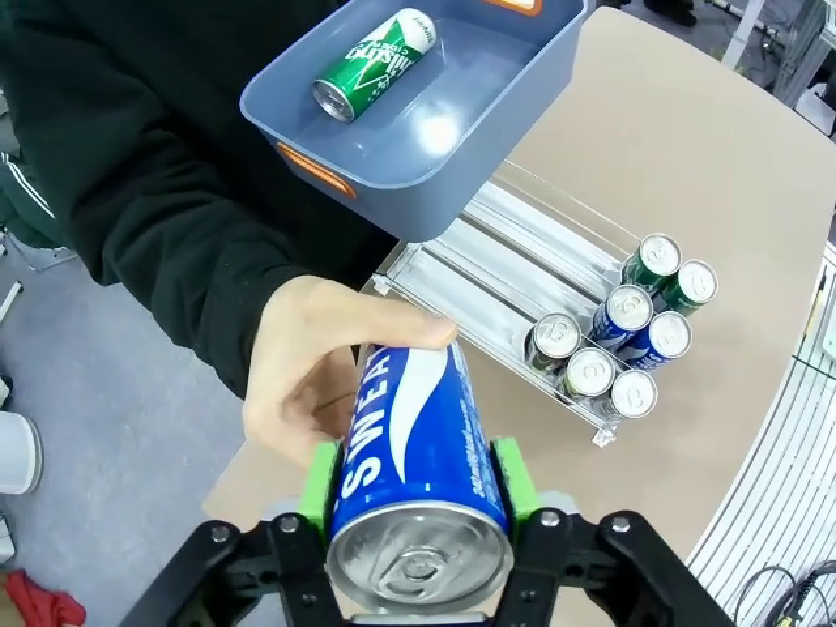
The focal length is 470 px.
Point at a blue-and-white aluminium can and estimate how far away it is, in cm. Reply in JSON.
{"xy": [419, 529], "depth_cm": 10.7}
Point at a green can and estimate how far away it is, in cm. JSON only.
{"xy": [358, 79], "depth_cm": 37.8}
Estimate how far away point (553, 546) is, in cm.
9.4
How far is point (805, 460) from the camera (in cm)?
61.3
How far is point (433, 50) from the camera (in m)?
0.435
